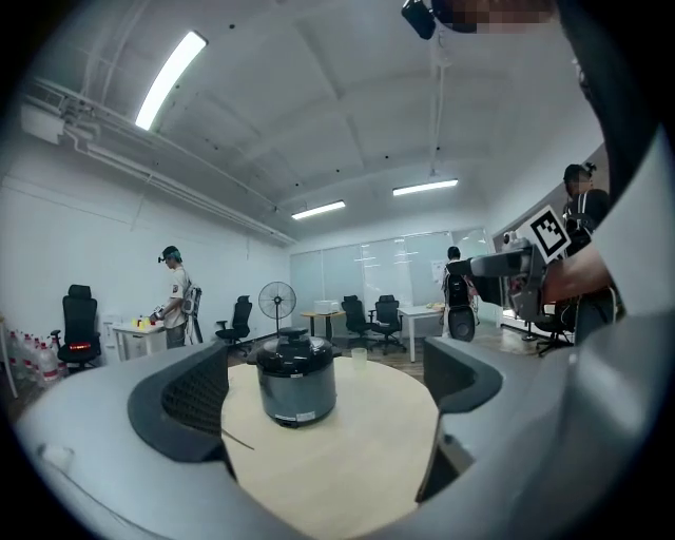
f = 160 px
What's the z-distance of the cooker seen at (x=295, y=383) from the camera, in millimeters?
It's roughly 370 mm from the lens.
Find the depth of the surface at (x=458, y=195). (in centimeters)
Around 334.2 cm.
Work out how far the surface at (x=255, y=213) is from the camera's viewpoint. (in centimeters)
I'd estimate 391.5 cm.
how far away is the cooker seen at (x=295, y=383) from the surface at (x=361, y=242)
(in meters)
About 4.053 m, straight-line.
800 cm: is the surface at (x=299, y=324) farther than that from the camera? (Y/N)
N
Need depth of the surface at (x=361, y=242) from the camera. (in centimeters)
Approximately 420.3 cm.
